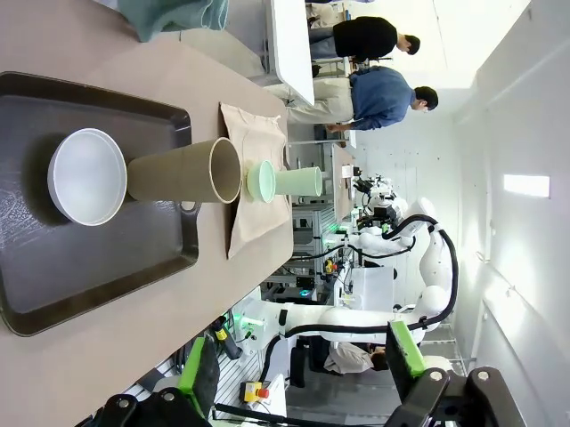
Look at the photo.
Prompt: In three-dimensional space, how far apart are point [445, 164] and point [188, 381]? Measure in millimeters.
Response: ~6142 millimetres

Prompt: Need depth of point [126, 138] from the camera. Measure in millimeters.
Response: ~496 millimetres

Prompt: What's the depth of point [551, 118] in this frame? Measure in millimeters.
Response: ~2542 millimetres

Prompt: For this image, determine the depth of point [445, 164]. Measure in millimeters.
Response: ~5319 millimetres

